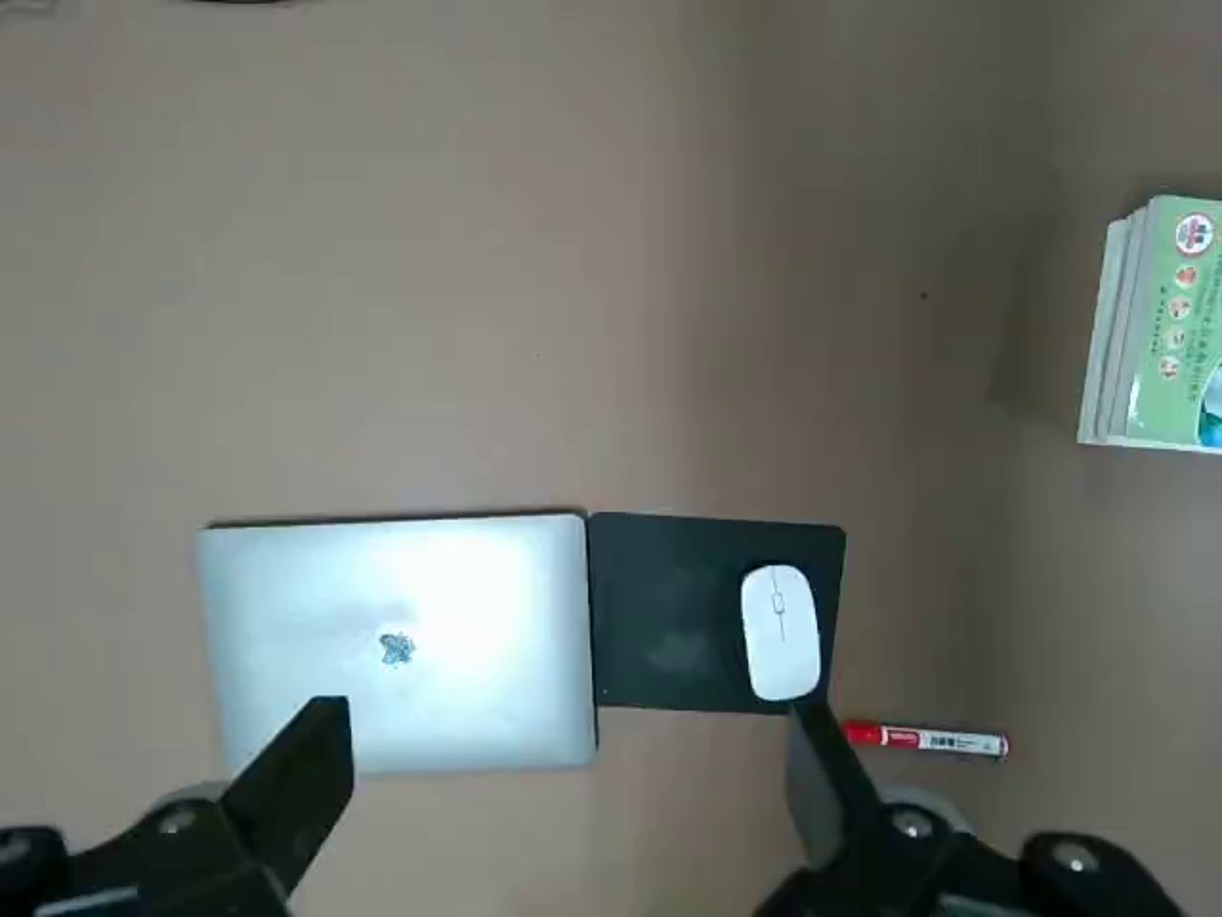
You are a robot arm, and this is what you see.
Q1. is the silver-grey laptop thinner than 100 mm across
Yes or no?
A1. no

